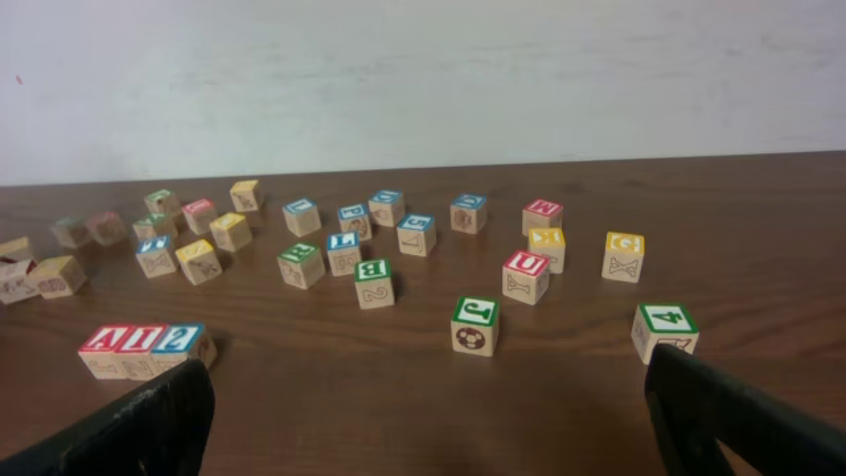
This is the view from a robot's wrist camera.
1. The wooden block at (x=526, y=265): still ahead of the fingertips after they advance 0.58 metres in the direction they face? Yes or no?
no
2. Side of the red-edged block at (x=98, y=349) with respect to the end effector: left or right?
left
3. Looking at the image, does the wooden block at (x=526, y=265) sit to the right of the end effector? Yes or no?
yes
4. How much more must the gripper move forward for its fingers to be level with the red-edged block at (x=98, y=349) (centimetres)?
17.9 centimetres
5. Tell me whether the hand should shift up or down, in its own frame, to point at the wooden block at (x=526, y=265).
down
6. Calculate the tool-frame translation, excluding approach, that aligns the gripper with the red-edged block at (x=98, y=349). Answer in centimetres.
24.0 centimetres left / 13.8 centimetres down
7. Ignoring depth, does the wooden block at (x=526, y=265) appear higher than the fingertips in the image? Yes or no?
yes
